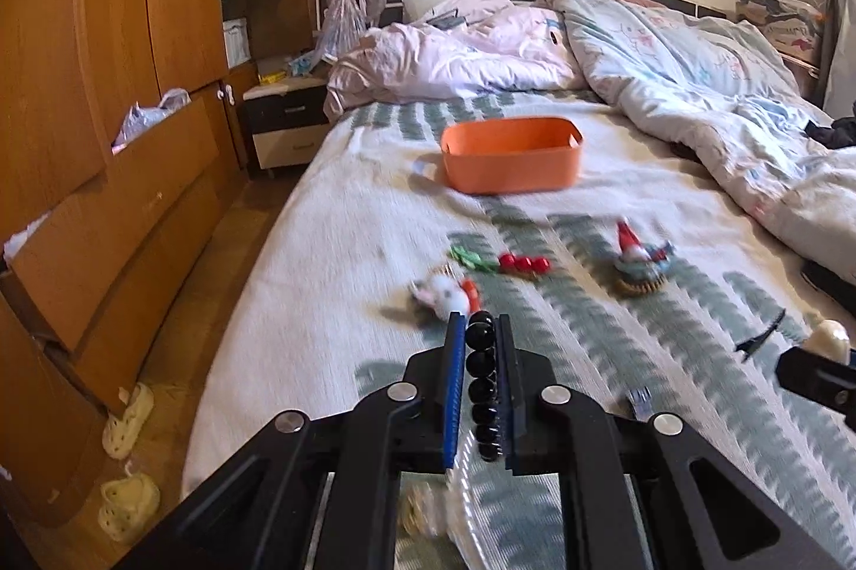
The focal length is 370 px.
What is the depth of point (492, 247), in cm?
41.7
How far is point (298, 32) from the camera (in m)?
1.38
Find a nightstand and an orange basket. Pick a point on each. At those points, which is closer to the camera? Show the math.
Nightstand: pixel (283, 121), depth ≈ 133.9 cm
Orange basket: pixel (509, 155), depth ≈ 45.9 cm
Depths: 45.9 < 133.9
Closer: orange basket
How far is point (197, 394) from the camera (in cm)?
62.3
